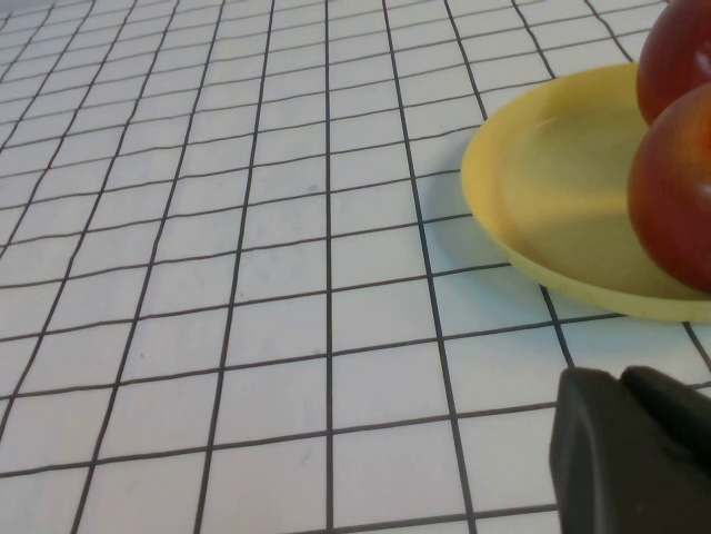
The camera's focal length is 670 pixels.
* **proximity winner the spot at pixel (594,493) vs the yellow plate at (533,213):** the spot at pixel (594,493)
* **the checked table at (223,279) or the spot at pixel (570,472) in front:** the spot at pixel (570,472)
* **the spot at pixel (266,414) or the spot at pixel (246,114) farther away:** the spot at pixel (246,114)
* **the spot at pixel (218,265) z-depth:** 360 mm
